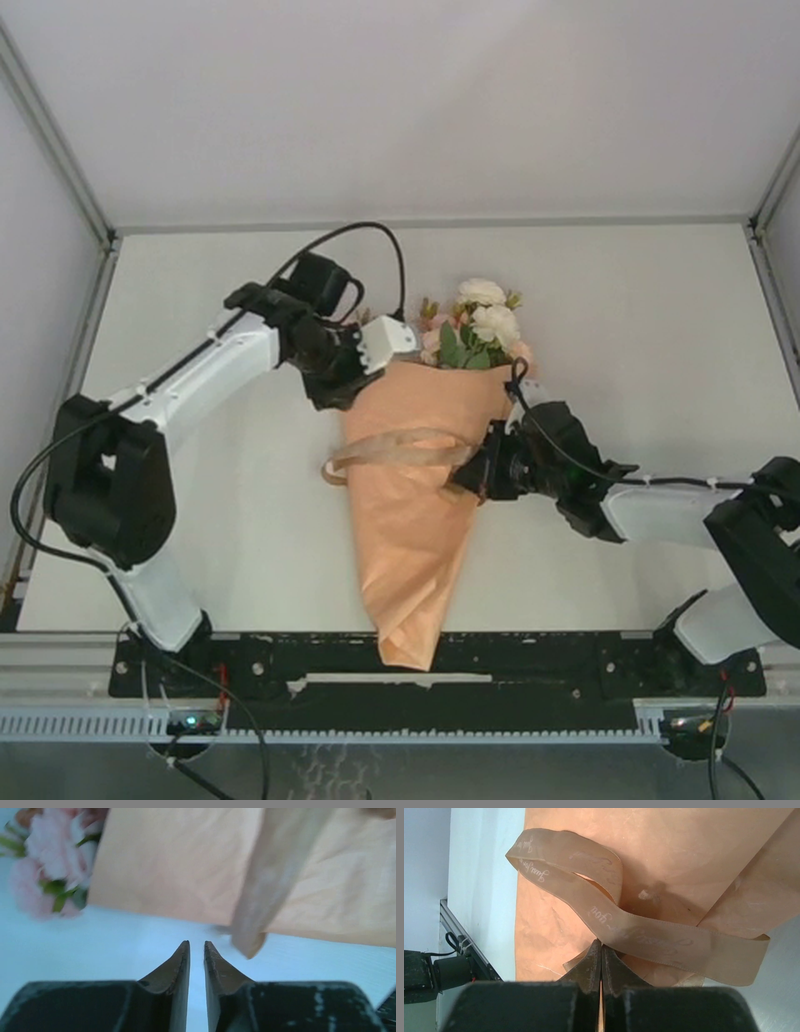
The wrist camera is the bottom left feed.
Is the tool tip left of the paper at x=177, y=859? Yes or no?
Answer:
No.
I need to know whether the flowers at x=47, y=859 is less than 22 cm from the hand's fingertips. Yes or no?
Answer:
Yes.
Find the depth of the paper at x=177, y=859. I need it in cm. Leave out the unit.
Answer:
16.6
